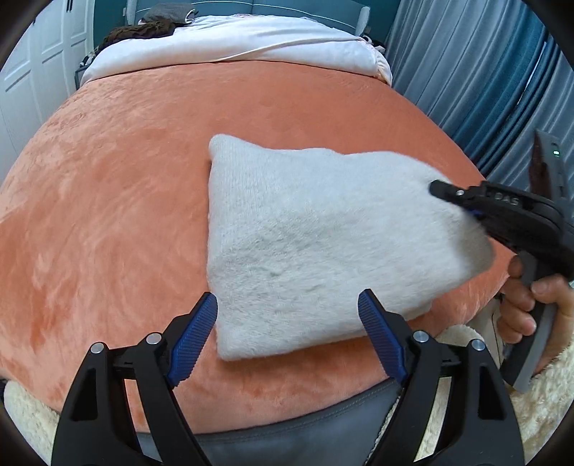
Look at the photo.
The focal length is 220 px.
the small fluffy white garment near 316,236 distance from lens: 0.19 m
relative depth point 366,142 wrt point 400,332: 0.38 m
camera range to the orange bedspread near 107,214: 0.22 m
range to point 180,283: 0.20 m
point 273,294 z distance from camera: 0.17 m
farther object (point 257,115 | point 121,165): Point 257,115
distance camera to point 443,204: 0.18 m
